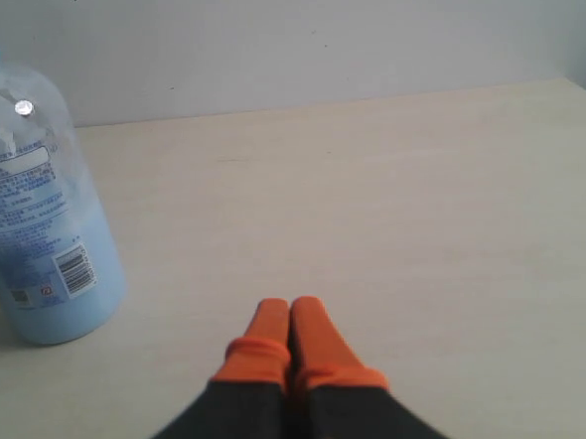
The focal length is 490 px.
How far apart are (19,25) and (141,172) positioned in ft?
0.820

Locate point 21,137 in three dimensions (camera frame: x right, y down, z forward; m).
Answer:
(-0.154, -0.046, 0.275)

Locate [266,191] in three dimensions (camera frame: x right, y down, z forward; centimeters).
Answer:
(-2.7, -2.9, 50.3)

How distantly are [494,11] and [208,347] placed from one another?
1.812 ft

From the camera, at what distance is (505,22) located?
2.083 feet

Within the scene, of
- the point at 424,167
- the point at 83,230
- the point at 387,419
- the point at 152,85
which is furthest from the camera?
the point at 152,85

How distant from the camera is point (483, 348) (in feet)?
1.082

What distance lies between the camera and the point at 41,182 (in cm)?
29.0

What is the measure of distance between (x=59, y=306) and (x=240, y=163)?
27.2 cm

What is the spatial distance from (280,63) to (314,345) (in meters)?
0.597

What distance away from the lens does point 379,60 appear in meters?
0.652

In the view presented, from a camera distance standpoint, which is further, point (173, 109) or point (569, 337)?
point (173, 109)

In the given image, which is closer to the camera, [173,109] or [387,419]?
[387,419]

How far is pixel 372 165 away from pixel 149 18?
1.094 ft

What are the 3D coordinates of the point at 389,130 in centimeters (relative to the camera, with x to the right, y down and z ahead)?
(11.8, -10.9, 59.7)

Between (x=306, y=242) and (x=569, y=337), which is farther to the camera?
(x=306, y=242)

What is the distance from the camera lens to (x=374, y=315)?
0.357m

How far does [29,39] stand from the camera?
1.979ft

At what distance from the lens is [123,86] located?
2.127 ft

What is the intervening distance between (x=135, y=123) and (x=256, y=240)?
0.335 m

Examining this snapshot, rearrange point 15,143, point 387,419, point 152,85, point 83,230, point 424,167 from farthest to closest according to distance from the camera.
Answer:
point 152,85
point 424,167
point 83,230
point 15,143
point 387,419

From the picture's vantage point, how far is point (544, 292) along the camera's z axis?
366mm

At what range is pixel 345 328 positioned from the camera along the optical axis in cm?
35.0
